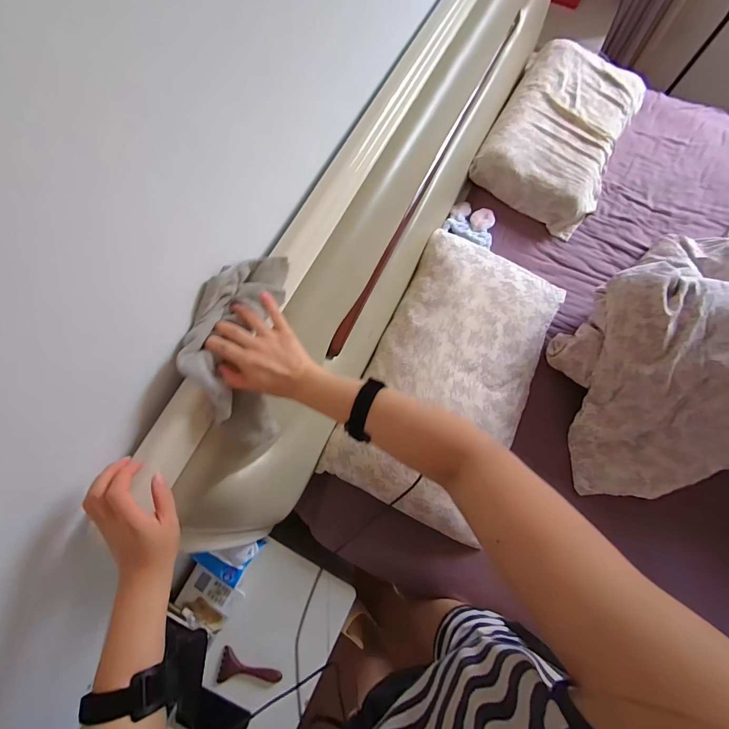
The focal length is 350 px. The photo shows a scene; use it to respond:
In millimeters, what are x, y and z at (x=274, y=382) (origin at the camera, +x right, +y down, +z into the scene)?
(-114, 23, 441)

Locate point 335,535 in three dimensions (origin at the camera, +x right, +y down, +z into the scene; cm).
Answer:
(-6.9, 41.1, 83.1)

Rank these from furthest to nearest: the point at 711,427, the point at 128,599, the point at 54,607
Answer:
the point at 711,427
the point at 54,607
the point at 128,599

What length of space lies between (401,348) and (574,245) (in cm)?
67.4

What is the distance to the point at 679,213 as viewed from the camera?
104.5cm

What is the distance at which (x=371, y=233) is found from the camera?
0.644m

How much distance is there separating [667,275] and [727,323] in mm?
140

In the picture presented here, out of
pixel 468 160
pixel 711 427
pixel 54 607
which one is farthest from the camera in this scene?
pixel 468 160

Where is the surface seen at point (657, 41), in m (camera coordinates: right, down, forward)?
(1.243, -1.370, 1.470)

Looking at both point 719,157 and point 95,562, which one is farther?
point 719,157

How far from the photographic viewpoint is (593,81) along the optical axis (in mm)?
1056

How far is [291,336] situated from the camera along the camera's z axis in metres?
0.459

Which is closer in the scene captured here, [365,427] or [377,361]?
[365,427]

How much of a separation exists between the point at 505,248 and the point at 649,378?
539mm

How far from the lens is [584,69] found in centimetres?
106.6

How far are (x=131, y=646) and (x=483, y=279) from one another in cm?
88.7

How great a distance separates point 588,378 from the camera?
0.822m

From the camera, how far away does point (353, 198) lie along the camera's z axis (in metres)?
0.608

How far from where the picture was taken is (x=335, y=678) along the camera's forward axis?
3.631ft

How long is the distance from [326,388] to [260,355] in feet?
0.310

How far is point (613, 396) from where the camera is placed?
0.791 metres

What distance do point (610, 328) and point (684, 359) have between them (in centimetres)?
14.4

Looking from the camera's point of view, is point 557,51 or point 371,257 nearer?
point 371,257
